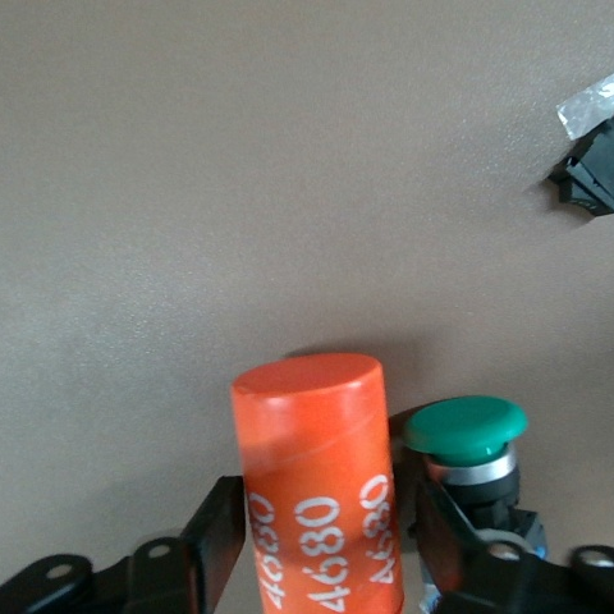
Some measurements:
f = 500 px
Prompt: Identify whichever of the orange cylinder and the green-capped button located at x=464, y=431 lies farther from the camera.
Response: green-capped button

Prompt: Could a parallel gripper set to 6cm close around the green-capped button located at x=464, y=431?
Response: Yes.

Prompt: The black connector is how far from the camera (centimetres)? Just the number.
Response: 14.7

